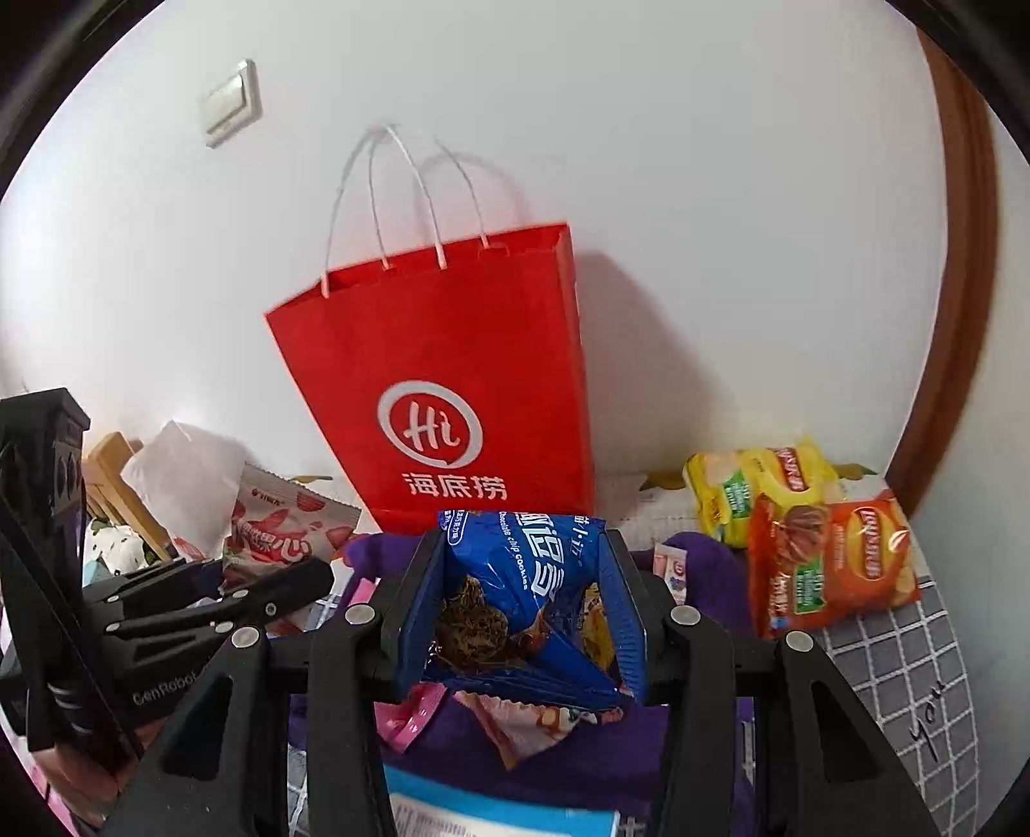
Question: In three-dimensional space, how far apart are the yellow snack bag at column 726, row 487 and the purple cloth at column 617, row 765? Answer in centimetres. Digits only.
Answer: 25.2

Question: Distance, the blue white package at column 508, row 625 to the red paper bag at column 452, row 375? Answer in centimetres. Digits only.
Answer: 19.3

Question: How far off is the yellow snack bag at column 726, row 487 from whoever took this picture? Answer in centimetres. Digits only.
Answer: 32.5

